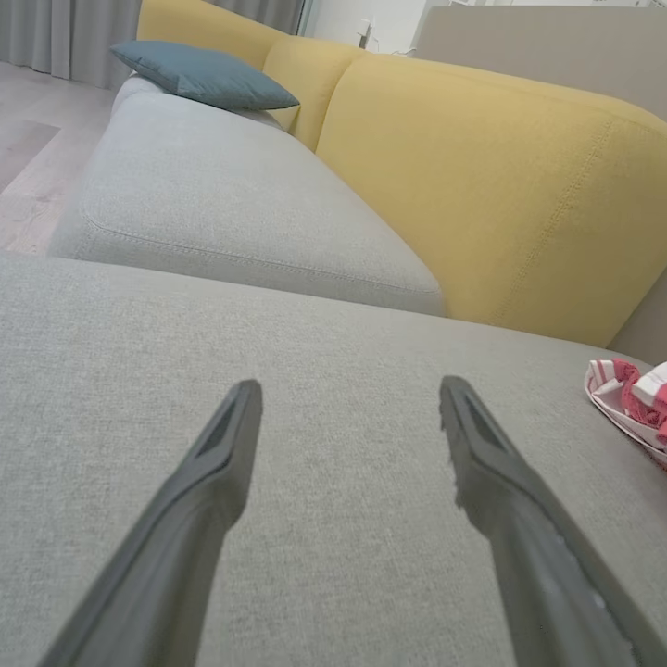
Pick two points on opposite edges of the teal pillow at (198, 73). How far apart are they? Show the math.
Real size ≈ 66.2 cm
Edges: (111, 49), (298, 102)
Size in pixels = √((298 - 111)² + (102 - 49)²) = 194 px
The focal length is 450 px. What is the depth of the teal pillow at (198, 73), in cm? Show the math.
Distance from the camera = focal length · real size / size in pixels = 450 · 66.2 / 194 = 153.6 cm
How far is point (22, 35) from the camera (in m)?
2.739
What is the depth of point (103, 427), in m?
0.218
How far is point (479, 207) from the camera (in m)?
0.755
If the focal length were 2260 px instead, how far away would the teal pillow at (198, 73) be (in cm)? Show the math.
Distance from the camera = focal length · real size / size in pixels = 2260 · 66.2 / 194 = 771.2 cm
